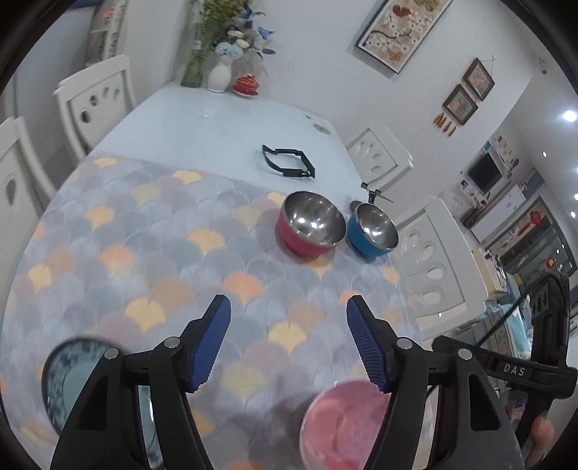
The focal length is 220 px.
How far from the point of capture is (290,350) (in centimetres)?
27.7

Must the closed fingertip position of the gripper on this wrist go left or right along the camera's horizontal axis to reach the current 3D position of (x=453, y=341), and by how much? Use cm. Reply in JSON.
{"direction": "right", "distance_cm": 15.5}

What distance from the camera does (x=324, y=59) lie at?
2.349 feet

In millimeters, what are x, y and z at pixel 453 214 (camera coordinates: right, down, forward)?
(3487, -557, 3641)

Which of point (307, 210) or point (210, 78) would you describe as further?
point (210, 78)

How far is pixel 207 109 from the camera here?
0.600 metres

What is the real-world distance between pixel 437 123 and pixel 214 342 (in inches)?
57.25

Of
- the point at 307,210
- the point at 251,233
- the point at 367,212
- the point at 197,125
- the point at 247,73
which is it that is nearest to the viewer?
the point at 251,233

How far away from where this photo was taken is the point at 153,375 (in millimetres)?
54

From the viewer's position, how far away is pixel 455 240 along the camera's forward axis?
440 mm

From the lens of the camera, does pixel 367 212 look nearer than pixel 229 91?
Yes

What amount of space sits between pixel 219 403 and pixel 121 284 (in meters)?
0.194

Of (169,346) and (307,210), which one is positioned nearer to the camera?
(169,346)

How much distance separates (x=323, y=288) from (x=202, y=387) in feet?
0.792

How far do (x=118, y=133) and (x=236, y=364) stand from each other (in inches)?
22.51

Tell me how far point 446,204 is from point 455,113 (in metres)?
3.306

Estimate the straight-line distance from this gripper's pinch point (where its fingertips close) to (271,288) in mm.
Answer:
197

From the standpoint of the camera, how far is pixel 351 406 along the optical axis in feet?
0.795

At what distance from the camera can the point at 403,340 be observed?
73 mm

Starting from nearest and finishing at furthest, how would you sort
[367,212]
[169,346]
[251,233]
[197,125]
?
[169,346]
[251,233]
[367,212]
[197,125]

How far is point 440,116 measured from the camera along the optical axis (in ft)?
2.966

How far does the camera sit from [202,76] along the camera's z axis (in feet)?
2.207

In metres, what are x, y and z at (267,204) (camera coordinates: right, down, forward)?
(-0.037, -0.070, 0.421)

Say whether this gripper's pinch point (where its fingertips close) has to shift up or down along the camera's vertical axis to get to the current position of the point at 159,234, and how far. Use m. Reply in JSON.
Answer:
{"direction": "up", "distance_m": 0.045}

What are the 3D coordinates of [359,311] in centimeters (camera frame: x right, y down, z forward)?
(3.5, 3.4, 9.9)

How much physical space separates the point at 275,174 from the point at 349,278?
11.52 inches

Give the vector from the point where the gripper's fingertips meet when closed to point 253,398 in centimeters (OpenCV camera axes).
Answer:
(-4.1, 15.6, 8.8)
